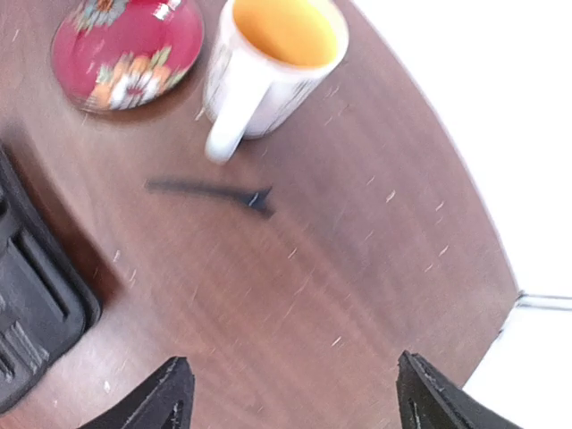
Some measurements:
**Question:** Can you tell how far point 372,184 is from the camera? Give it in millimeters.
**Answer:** 330

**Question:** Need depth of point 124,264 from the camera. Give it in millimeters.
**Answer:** 233

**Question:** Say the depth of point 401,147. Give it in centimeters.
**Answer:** 35.3

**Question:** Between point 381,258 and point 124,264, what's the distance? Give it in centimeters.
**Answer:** 26.1

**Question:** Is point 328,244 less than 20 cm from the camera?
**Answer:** no

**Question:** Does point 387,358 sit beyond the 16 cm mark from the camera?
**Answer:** yes

